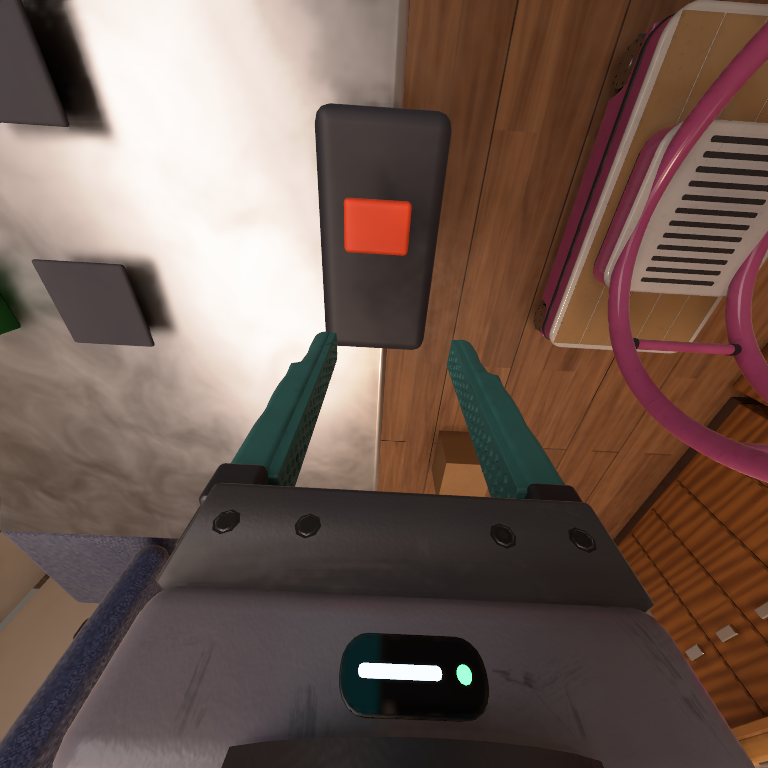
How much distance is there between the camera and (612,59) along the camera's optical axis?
0.79m

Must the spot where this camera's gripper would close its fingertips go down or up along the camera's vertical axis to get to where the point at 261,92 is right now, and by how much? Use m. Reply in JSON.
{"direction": "up", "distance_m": 0.142}

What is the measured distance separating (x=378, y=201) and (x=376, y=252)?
0.02m

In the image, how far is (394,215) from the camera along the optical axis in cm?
13.1

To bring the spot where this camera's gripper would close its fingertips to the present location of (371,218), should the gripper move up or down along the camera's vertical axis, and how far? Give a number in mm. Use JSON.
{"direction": "up", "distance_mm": 54}

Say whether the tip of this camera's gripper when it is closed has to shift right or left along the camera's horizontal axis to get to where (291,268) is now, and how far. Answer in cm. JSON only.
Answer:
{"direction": "left", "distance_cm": 7.2}

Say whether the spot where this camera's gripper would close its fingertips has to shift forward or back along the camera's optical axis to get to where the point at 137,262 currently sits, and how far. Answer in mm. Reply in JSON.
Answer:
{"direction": "forward", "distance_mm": 44}

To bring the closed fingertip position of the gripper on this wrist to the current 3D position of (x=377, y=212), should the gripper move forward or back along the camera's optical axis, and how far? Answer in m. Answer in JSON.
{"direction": "back", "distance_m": 0.037}

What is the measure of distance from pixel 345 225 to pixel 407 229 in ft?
0.09

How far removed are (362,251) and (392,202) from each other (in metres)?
0.02

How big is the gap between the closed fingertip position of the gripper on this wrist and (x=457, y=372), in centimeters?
4.1

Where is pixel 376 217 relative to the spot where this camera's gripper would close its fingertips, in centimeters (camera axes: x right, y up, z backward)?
(-0.9, 5.5, 3.6)

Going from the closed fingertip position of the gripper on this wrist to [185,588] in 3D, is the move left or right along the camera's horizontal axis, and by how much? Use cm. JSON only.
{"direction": "left", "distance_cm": 3.6}

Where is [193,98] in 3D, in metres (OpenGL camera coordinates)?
(-0.106, 0.159, -0.165)

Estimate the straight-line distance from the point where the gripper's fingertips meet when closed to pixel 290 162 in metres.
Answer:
0.13

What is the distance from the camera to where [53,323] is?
0.775 feet

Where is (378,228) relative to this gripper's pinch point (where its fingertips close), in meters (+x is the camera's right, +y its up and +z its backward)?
(-0.008, 0.051, 0.034)

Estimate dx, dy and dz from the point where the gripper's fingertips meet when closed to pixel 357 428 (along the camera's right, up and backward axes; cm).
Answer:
(-3.1, -6.3, -12.3)

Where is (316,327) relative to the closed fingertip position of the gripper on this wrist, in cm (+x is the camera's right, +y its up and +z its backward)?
(-5.9, 2.6, -6.8)

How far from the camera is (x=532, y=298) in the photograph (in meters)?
1.13
